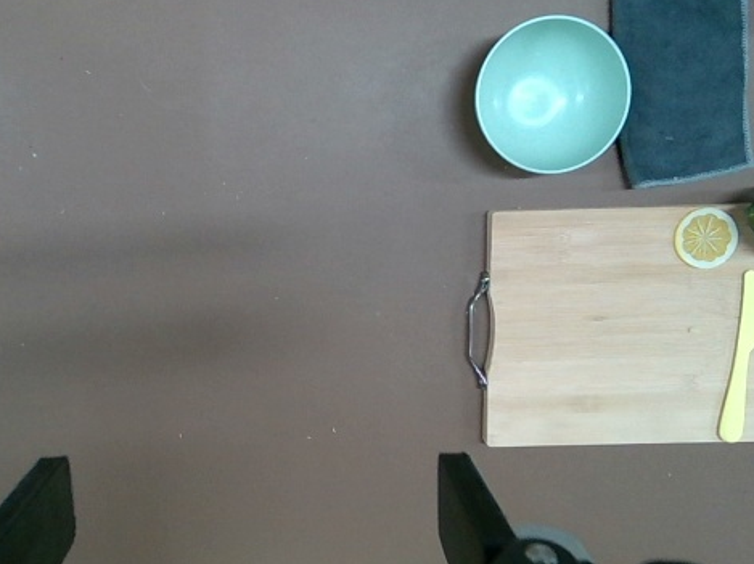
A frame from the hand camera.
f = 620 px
<question>Confirm or deny: the lemon slice is wider than 4 cm.</question>
<answer>yes</answer>
<question>Along the viewing direction, how far away is the lemon slice? A rough figure will do. Reply in plain English.</question>
<answer>Estimated at 58 cm.</answer>
<question>How far does the camera sit from the cutting board? A rough figure will do. Reply in plain English.</question>
<answer>That's 60 cm.</answer>
<question>What depth would a depth sensor at the camera report for the yellow knife? A rough figure will do. Reply in plain English.</question>
<answer>Looks like 60 cm.</answer>
